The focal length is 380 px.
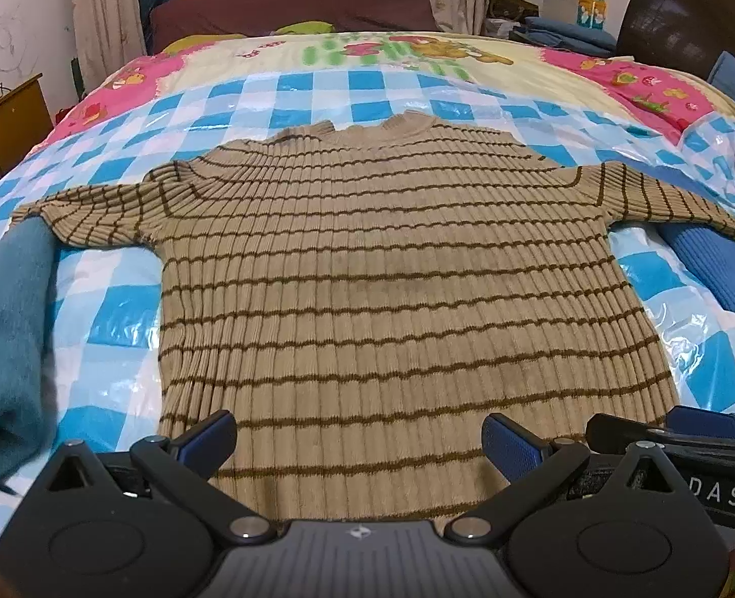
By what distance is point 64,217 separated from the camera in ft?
0.95

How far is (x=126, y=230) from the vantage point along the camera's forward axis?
11.06 inches

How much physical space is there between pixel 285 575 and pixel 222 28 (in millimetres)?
2366

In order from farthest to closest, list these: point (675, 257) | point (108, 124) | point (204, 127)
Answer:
point (108, 124) > point (204, 127) > point (675, 257)

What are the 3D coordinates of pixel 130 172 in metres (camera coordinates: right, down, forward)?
(-0.273, -0.153, 0.359)

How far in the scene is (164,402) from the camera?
190 millimetres

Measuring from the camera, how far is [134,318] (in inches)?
9.32

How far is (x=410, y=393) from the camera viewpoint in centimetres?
20.1

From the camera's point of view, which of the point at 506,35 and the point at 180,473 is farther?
the point at 506,35

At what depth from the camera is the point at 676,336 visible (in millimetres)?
212

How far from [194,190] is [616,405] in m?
0.37

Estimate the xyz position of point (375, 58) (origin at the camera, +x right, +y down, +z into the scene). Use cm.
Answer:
(2.0, -53.1, 70.8)

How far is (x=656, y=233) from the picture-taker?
0.32 metres

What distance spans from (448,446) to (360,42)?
3.400 feet

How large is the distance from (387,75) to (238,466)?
23.17 inches

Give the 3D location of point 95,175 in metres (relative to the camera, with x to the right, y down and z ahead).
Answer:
(-0.335, -0.161, 0.361)

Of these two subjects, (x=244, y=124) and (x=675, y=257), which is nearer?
(x=675, y=257)

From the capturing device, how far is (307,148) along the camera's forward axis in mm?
380

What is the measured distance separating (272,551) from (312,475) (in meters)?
0.13

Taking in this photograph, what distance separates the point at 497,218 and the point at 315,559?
300mm

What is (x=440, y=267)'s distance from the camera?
0.868 ft

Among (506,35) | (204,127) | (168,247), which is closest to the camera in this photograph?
(168,247)

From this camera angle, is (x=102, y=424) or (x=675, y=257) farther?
(x=675, y=257)
